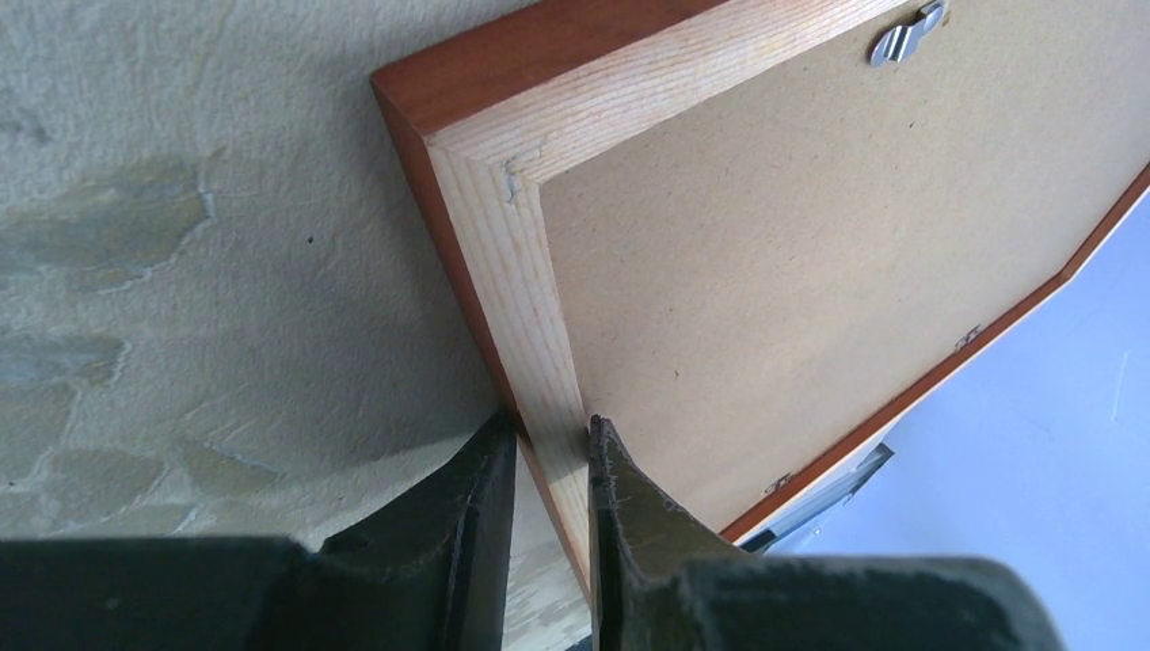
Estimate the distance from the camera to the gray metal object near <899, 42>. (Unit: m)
About 0.12 m.

